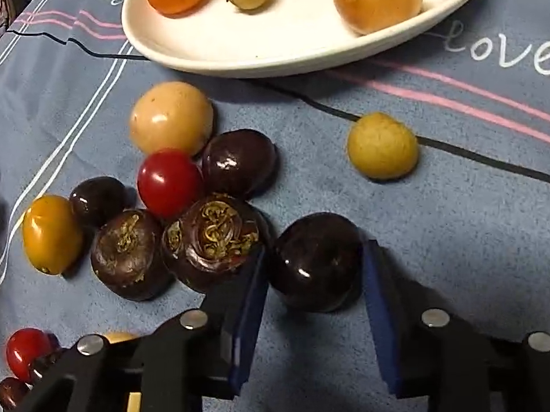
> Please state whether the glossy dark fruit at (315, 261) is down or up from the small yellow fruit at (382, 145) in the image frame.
down
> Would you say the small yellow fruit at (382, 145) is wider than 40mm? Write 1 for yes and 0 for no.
0
